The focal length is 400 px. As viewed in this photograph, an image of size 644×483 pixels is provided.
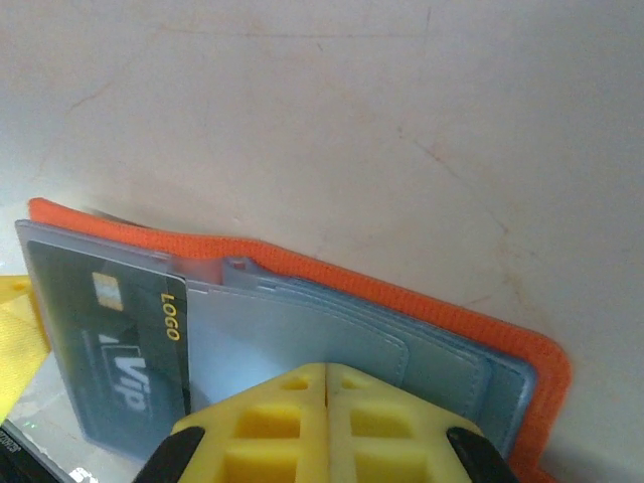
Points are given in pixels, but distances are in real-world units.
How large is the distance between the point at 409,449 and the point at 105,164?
0.12 meters

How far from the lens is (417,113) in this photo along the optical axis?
6.9cm

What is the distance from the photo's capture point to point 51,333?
12.8 cm

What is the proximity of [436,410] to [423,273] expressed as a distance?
25 millimetres

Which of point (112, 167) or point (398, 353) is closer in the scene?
point (398, 353)

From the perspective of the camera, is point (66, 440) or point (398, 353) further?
point (66, 440)

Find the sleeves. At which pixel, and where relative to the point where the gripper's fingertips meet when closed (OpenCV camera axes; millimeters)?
(303, 343), offset (-5, -10, -1)

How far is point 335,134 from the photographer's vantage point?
0.08 metres

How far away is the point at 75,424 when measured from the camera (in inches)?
8.89

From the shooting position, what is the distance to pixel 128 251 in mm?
102

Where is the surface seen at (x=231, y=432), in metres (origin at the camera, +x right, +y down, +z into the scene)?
(-0.014, 0.031, 0.064)

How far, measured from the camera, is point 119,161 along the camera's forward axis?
12.0 cm

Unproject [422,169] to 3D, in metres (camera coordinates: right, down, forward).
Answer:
(0.019, -0.013, 0.072)

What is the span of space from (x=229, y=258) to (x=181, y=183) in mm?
27

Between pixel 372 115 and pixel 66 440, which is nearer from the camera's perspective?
pixel 372 115

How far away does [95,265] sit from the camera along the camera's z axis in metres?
0.11

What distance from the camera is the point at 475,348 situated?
2.96 inches
